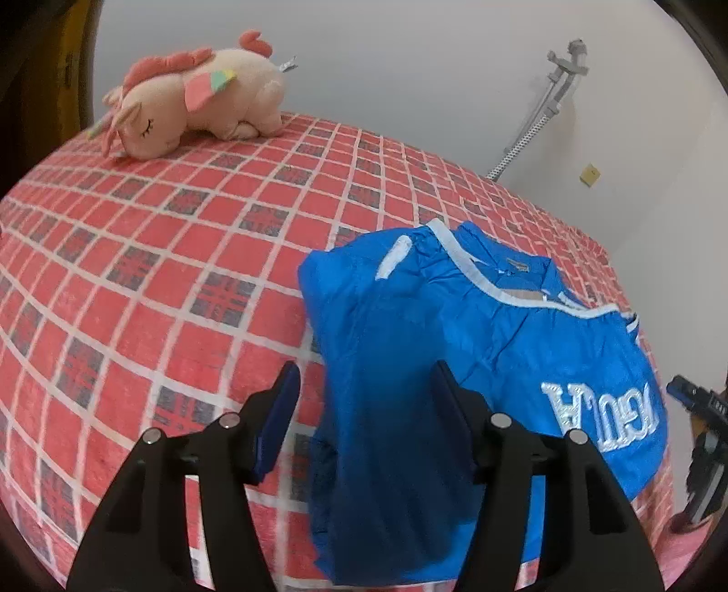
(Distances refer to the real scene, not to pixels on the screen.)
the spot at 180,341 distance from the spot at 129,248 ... 0.118 metres
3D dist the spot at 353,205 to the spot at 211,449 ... 0.303 metres
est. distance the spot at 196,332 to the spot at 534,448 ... 0.201 metres
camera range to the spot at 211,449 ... 0.058 metres
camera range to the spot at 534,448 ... 0.065 metres
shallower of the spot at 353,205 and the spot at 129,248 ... the spot at 129,248
